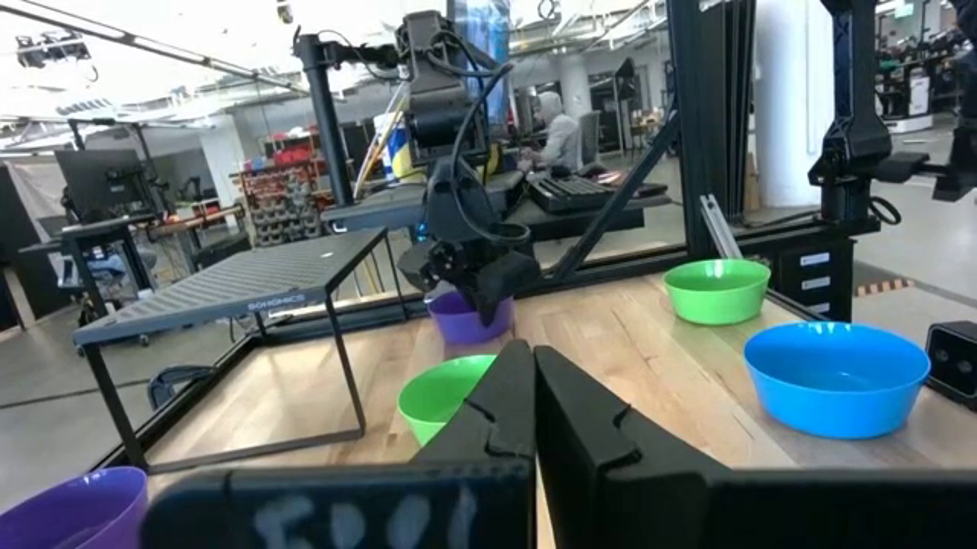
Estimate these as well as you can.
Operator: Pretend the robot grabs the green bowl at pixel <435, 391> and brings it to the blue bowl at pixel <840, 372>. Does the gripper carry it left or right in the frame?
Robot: right
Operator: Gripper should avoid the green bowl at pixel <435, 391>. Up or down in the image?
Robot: up
